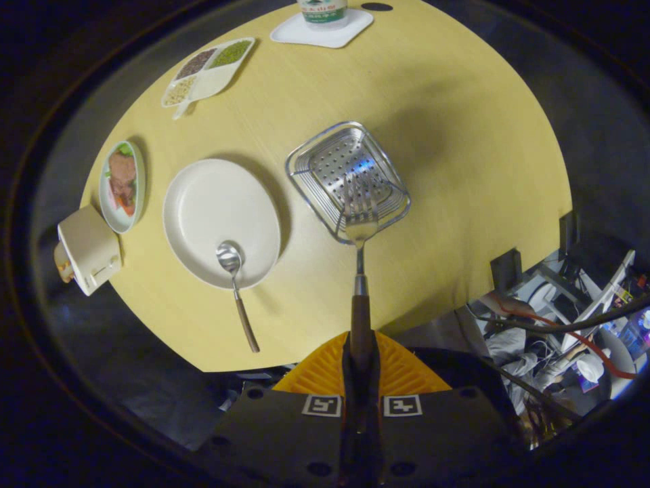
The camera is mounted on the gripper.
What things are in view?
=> Table, plate, spoon, wire basket, toaster, dishes of food
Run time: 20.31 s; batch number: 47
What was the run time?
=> 20.31 s
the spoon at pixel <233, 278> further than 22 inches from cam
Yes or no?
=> no
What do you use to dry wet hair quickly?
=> A hairdryer
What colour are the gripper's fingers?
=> Yellow-orange
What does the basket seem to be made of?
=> Metal
